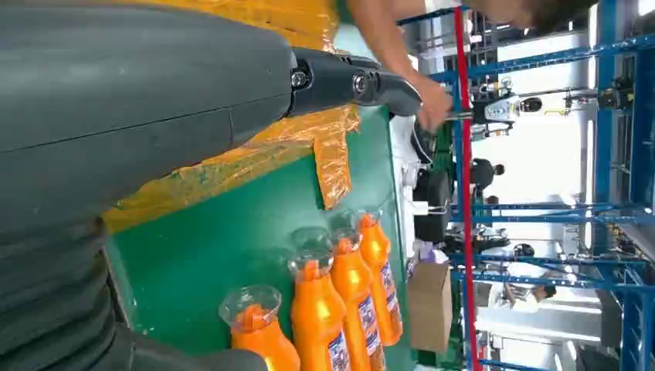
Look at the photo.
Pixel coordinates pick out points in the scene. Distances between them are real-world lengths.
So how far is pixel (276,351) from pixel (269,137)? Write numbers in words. Ten inches.
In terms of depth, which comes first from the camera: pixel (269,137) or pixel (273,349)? Pixel (273,349).
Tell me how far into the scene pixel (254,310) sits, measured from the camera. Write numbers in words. Thirteen inches.
